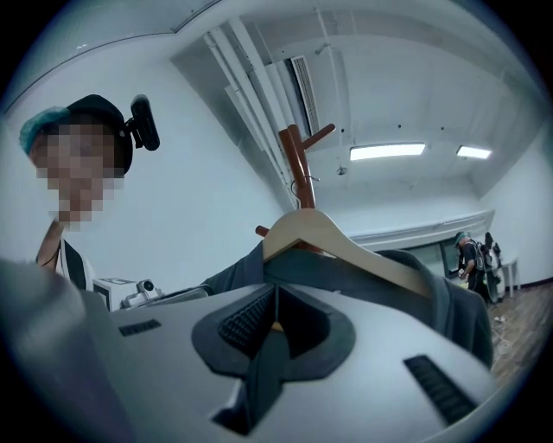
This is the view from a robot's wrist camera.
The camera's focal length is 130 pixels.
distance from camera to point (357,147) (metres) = 1.30
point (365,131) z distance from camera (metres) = 1.44
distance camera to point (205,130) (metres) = 0.84
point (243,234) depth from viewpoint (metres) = 1.25
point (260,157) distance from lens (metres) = 1.71
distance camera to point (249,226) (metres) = 1.37
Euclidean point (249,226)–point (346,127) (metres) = 1.83
